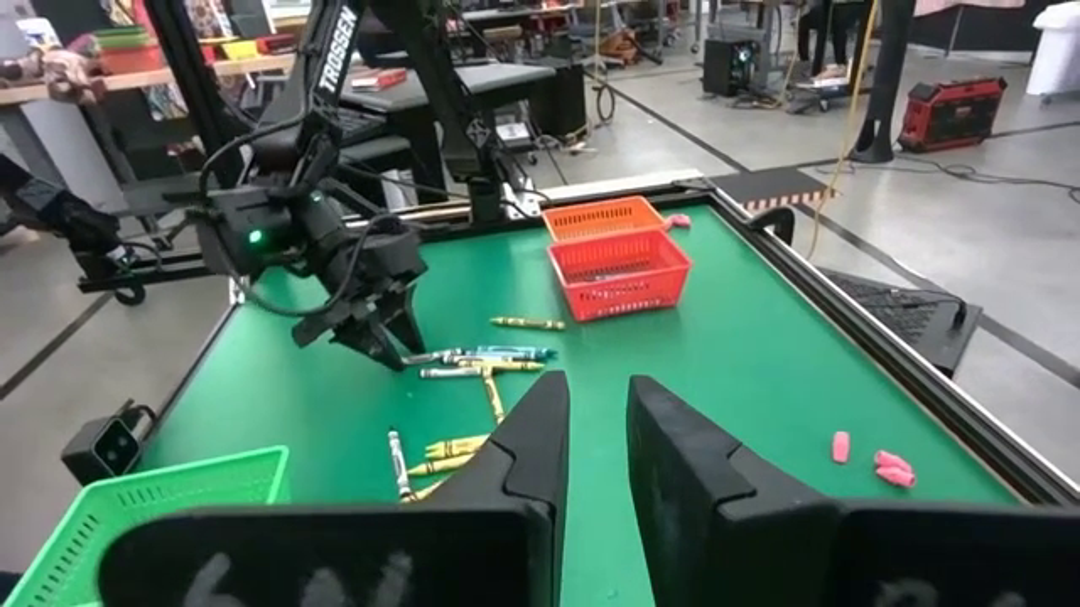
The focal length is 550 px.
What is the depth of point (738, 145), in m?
3.46
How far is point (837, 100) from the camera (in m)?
4.19
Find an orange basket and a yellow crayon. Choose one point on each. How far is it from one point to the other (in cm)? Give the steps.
Orange basket: pixel (576, 221), depth: about 82.3 cm
Yellow crayon: pixel (527, 322), depth: about 64.5 cm
Offset across the image: about 15.7 cm
Depth offset = 82.3 - 64.5 = 17.8 cm
Total distance = sqrt(offset across the image^2 + depth offset^2) = sqrt(15.7^2 + 17.8^2) = 23.7 cm
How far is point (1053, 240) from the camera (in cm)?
237.6
